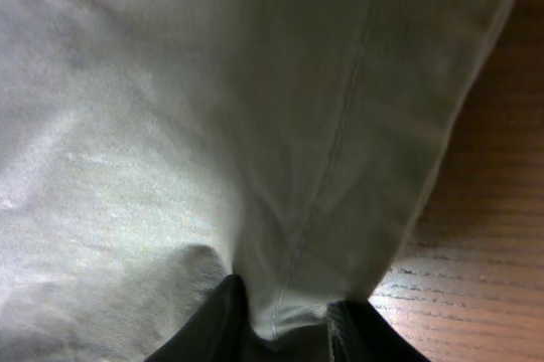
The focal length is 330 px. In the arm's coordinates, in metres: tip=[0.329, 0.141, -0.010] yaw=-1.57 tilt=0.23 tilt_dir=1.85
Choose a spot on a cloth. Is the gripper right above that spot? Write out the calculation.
Cloth: pixel (207, 136)
Where the gripper would land: (285, 287)
Offset right in the picture ≈ -0.024 m
Offset up in the picture ≈ 0.044 m
Picture right, in the arm's axes = (cos(yaw), sin(yaw)) = (cos(-1.57), sin(-1.57)) = (0.001, -1.000)
Picture up, in the arm's axes = (-sin(yaw), cos(yaw)) = (1.000, 0.001)
Move = offset right · picture right + offset up · picture up = -0.024 · (0.001, -1.000) + 0.044 · (1.000, 0.001) = (0.044, 0.024) m
New position = tip + move = (0.329, 0.141) + (0.044, 0.024) = (0.373, 0.165) m
Distance to move = √(0.044² + 0.024²) = 0.050 m
Lined up (within 0.02 m)? 0.050 ≥ 0.02, so no
